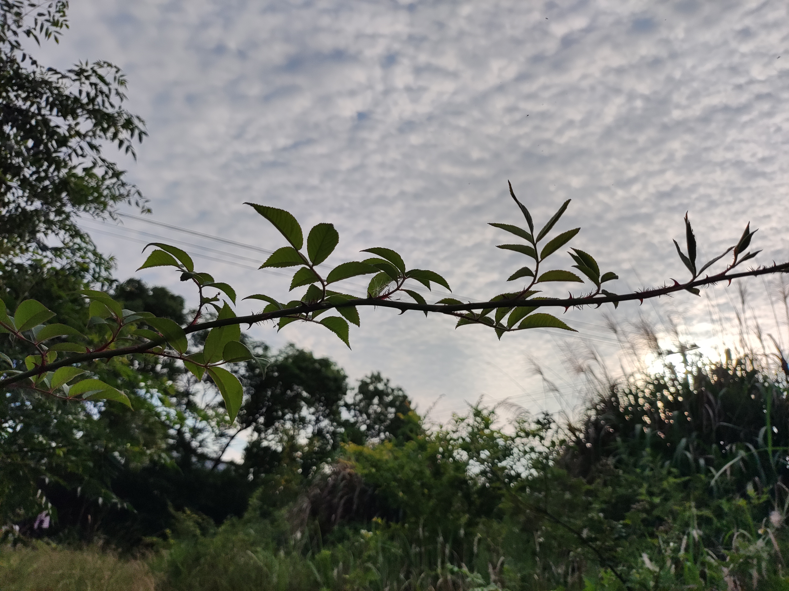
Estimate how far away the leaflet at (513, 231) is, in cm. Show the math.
Edges: (488, 222), (533, 242)
Actual size ~ 3.6 cm
Size in the image = sqrt((533 - 488)**2 + (242 - 222)**2) = 49 px
Focal length ~ 570 px
Depth = focal length * actual size / size in the image = 570 * 3.6 / 49 = 41.9 cm
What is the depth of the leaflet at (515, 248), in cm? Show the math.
Edges: (496, 245), (537, 258)
Actual size ~ 3.2 cm
Size in the image = sqrt((537 - 496)**2 + (258 - 245)**2) = 43 px
Depth = focal length * actual size / size in the image = 570 * 3.2 / 43 = 42.4 cm
